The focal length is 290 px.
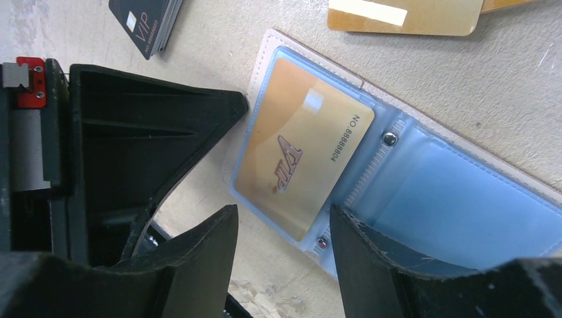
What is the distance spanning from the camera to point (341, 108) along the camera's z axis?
128mm

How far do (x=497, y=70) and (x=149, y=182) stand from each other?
0.143 metres

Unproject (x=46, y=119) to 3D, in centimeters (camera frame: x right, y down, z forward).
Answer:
(-8.5, -1.5, 10.0)

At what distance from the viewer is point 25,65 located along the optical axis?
99 mm

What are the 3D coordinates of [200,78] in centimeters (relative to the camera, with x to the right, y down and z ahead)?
(-5.6, -5.5, 18.5)

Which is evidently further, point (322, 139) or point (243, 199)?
point (243, 199)

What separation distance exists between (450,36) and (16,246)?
0.526 feet

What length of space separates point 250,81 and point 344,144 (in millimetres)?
66

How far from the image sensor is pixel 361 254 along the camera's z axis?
8.5 centimetres

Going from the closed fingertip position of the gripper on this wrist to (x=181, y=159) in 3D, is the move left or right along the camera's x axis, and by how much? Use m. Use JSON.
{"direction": "left", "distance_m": 0.048}

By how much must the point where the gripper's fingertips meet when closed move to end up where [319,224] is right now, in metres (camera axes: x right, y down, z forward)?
(0.020, 0.007, 0.009)

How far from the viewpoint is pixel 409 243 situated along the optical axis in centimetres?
13.1

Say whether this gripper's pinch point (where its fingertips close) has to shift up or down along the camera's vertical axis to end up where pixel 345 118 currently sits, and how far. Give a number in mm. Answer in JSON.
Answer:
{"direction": "up", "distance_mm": 46}

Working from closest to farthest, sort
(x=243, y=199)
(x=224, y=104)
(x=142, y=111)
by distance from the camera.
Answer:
(x=142, y=111)
(x=224, y=104)
(x=243, y=199)

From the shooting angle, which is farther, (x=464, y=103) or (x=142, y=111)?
(x=142, y=111)

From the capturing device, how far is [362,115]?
125 millimetres

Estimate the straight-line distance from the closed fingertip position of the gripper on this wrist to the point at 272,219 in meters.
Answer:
0.026

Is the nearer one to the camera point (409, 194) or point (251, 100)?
point (409, 194)

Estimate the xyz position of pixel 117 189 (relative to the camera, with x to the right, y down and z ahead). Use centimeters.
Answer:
(-7.1, 1.1, 12.0)

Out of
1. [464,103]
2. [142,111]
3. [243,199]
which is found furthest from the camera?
[243,199]

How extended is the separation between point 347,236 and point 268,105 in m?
0.080

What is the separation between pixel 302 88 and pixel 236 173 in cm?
7.1

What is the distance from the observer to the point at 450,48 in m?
0.106

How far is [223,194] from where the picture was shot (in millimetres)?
208

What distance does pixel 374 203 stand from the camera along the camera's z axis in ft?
0.446

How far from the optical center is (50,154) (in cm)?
9.8

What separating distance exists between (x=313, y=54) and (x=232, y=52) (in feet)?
0.173
